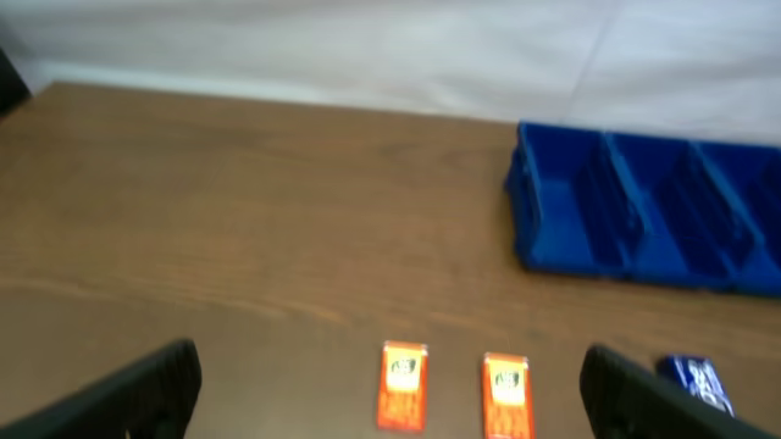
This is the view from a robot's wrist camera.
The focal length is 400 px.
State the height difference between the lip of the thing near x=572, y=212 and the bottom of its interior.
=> 7.9 cm
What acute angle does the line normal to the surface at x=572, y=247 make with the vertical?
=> 2 degrees
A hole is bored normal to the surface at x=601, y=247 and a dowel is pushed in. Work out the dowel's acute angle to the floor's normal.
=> 88 degrees
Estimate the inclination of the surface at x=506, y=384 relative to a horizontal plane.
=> 2 degrees
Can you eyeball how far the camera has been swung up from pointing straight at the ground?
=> 42 degrees
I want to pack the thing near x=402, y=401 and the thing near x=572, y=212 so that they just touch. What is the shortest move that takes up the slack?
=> 13.4 cm
